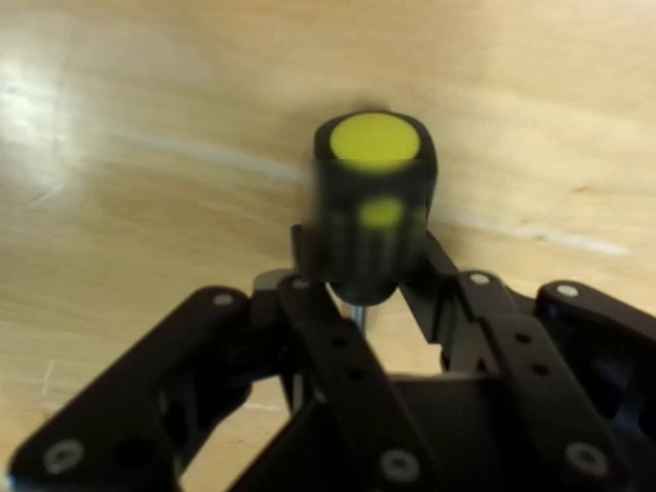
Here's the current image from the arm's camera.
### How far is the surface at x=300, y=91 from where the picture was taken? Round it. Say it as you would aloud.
Fifteen centimetres

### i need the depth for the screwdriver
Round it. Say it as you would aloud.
Thirteen centimetres

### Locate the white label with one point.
Can't see any white label

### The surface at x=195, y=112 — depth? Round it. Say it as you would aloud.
Fifteen centimetres

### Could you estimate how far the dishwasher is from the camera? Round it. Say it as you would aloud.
No dishwasher in this image

